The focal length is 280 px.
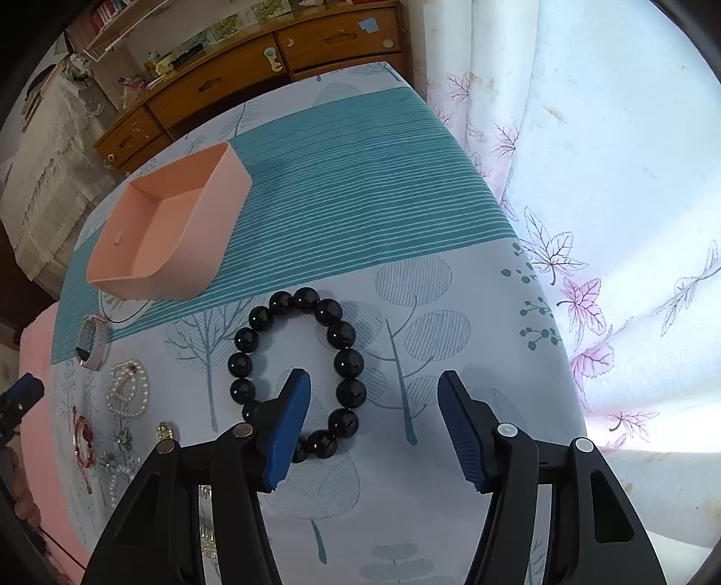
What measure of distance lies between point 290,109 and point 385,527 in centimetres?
40.2

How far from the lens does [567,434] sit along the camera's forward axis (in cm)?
11.4

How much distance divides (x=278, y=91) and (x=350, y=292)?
358 mm

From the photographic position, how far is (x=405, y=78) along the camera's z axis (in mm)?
636

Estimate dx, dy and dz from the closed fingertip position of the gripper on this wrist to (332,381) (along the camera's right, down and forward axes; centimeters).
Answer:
(-2.3, 0.2, 1.7)

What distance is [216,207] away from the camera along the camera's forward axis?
0.17 metres

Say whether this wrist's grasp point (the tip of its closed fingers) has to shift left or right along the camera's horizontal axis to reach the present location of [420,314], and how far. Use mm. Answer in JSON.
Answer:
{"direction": "right", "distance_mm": 25}

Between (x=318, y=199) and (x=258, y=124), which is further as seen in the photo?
(x=258, y=124)

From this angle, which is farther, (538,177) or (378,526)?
(538,177)

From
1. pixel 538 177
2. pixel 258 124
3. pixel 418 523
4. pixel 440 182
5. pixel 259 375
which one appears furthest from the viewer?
pixel 258 124

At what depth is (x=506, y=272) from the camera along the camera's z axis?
15.1cm

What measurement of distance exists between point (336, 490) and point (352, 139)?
10.48 inches

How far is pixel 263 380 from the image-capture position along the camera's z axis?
15.2 centimetres

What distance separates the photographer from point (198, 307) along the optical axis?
0.18m

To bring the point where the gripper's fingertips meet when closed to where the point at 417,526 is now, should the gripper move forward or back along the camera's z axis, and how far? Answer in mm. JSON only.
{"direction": "back", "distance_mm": 18}

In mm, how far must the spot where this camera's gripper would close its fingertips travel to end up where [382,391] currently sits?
13

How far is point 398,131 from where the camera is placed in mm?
211

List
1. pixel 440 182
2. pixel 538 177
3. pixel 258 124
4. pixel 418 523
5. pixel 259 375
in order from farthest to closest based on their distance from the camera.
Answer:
pixel 258 124, pixel 538 177, pixel 440 182, pixel 259 375, pixel 418 523

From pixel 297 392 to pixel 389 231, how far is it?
119 mm

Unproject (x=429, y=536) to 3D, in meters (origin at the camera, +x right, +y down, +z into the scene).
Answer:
(0.030, 0.120, 0.108)

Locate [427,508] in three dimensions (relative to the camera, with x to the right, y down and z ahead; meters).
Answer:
(0.028, 0.103, 0.114)

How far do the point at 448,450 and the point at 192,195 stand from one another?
31.0cm

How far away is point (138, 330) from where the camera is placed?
7.25 inches

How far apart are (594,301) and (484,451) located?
312 mm

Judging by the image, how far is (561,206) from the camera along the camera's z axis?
218mm

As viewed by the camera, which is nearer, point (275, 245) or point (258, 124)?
point (275, 245)

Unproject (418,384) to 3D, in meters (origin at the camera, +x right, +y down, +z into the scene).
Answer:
(0.024, 0.038, 0.139)
